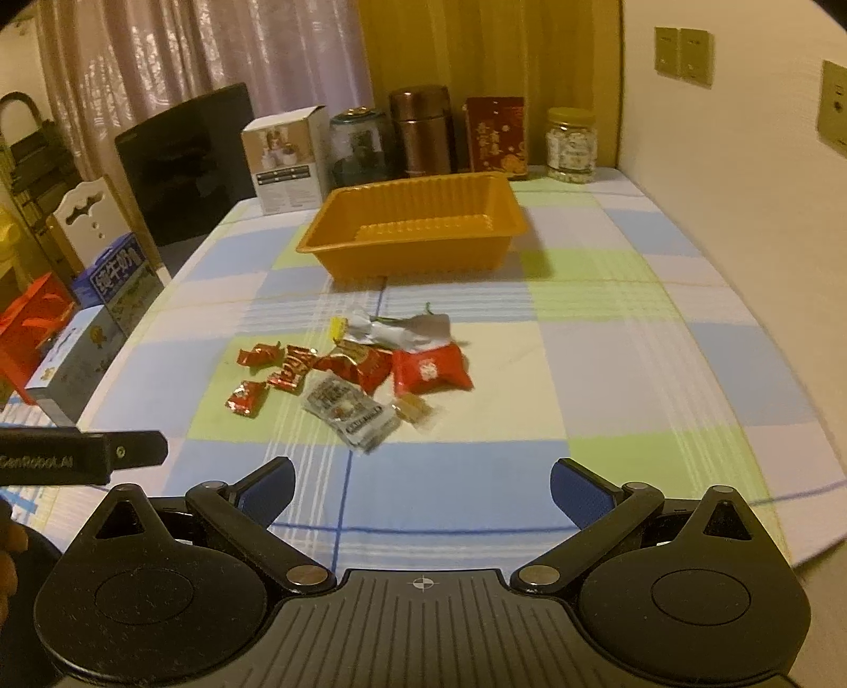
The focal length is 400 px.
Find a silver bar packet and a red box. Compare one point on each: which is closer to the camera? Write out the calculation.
Silver bar packet: at (349, 410), depth ≈ 31.5 cm
Red box: at (497, 136), depth ≈ 60.7 cm
Depths: 31.5 < 60.7
Closer: silver bar packet
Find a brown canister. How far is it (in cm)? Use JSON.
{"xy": [423, 132], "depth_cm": 60.4}
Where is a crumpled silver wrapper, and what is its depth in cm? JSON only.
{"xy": [403, 328], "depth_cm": 37.1}
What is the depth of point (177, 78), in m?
1.091
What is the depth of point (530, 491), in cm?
26.6
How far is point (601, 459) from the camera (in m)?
0.275
